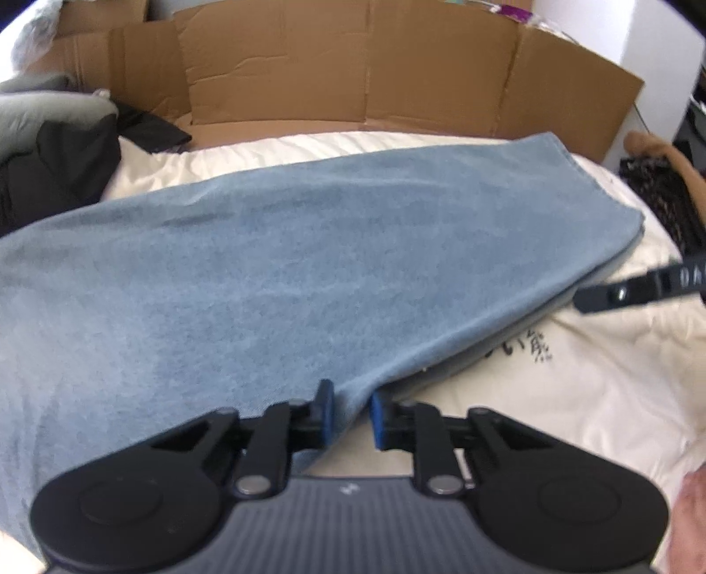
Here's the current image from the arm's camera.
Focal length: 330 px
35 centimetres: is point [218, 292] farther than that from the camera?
No
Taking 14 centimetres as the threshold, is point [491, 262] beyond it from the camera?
Yes
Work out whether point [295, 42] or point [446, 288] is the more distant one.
Point [295, 42]
